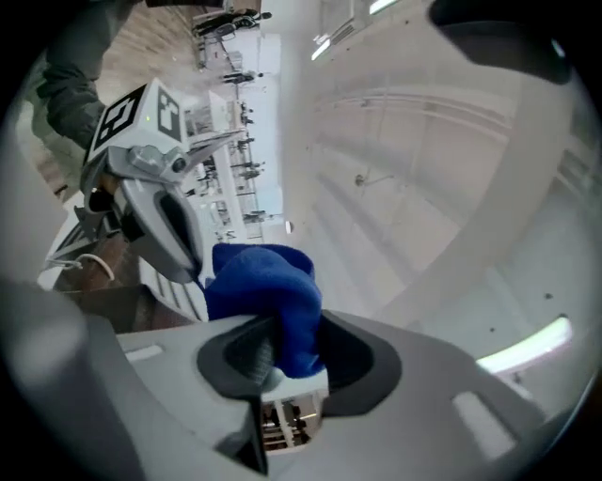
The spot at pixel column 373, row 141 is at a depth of 223 centimetres.
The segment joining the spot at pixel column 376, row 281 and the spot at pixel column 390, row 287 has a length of 39 centimetres.
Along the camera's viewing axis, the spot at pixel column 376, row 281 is 287 centimetres out.
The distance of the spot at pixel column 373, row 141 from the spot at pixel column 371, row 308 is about 366 centimetres.
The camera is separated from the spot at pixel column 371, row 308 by 304 centimetres.
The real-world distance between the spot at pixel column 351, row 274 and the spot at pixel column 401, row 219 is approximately 213 centimetres.
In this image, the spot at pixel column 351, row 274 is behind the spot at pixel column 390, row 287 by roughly 127 centimetres.
